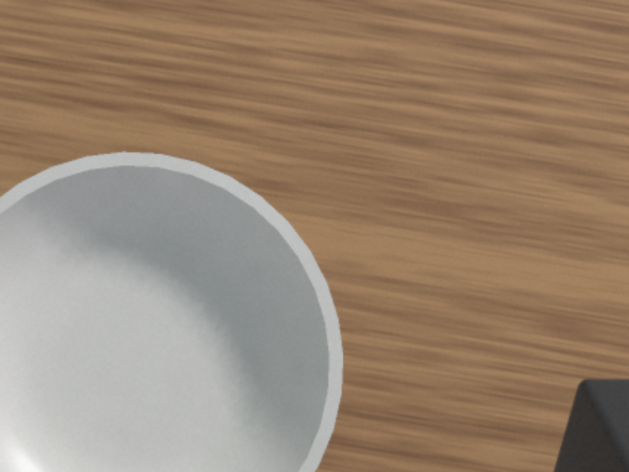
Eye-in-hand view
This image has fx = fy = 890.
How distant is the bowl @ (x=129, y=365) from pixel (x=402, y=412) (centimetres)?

6.6 centimeters

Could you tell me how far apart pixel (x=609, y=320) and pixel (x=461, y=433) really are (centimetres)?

4.5 centimeters

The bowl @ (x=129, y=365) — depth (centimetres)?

20.6 centimeters

